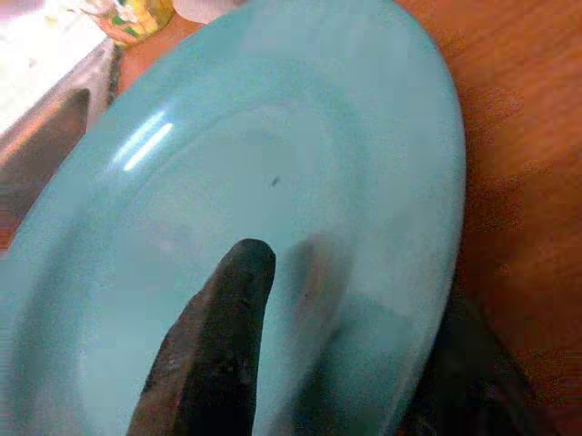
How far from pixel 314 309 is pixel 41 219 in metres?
0.185

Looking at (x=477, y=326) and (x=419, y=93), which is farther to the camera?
(x=419, y=93)

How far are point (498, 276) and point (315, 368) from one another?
52mm

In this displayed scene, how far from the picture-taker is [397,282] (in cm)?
7.3

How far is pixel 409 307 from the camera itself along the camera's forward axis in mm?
67

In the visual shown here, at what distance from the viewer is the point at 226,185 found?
0.161 m

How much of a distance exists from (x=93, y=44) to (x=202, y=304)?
516 millimetres

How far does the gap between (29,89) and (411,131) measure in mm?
592

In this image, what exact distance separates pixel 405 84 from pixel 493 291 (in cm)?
5.8

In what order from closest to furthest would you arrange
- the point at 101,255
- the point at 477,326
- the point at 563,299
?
the point at 477,326
the point at 563,299
the point at 101,255

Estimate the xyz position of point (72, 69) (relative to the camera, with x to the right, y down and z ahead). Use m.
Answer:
(-0.283, -0.189, 0.475)

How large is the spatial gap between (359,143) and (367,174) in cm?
1.3

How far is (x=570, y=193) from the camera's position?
3.61 inches

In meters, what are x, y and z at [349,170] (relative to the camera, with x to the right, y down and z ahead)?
(0.019, -0.014, 0.115)

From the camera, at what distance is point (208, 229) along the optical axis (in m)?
0.154

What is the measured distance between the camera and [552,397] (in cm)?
7.6

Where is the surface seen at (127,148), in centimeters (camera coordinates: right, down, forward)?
(-9.5, -3.9, 21.6)

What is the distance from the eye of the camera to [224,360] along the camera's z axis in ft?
0.202

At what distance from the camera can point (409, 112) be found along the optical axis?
0.299 ft

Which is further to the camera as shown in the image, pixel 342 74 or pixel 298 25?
pixel 298 25

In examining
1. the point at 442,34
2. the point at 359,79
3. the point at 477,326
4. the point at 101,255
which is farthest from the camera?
the point at 101,255

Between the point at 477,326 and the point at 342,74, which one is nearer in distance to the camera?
the point at 477,326

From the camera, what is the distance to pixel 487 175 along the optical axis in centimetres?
10.4
